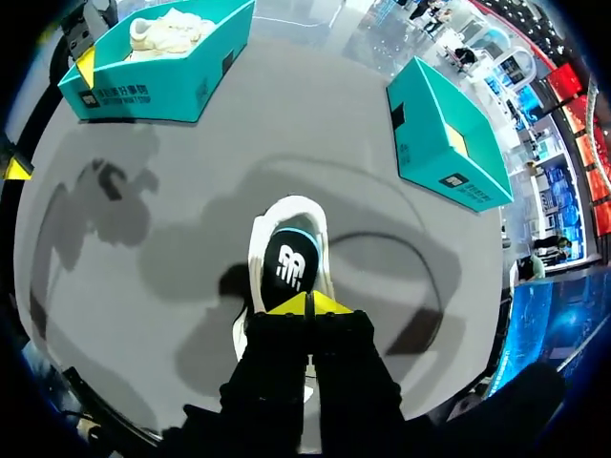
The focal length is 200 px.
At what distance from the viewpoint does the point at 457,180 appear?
33.1 cm

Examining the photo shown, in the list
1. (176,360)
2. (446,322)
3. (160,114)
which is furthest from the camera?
(446,322)

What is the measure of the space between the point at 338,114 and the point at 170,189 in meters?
0.338

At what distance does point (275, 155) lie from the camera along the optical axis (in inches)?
12.16

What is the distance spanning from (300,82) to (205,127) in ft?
0.729

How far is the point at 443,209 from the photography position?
40.6 centimetres

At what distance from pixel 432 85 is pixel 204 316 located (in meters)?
0.710

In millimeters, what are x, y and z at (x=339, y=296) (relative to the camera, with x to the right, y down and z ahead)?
(49, 115, 291)

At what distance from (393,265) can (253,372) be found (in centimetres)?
32.6

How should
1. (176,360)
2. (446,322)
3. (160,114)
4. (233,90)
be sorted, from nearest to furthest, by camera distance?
(176,360), (160,114), (233,90), (446,322)

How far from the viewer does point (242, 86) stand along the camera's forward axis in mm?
319

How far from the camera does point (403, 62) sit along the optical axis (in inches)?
21.44

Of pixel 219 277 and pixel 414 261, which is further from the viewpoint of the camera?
pixel 414 261

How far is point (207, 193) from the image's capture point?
266 mm

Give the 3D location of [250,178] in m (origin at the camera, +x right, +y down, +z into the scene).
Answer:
(-0.085, -0.063, 0.289)

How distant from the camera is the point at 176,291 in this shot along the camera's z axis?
225 mm

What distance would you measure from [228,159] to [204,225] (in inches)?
4.20

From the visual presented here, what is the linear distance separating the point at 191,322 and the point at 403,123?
53.5cm

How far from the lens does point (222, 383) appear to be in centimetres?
20.9

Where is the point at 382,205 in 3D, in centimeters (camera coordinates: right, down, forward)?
(13.6, -2.8, 34.9)

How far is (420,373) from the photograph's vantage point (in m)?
0.304

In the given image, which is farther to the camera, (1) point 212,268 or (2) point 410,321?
(2) point 410,321

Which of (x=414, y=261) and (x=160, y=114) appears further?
(x=414, y=261)
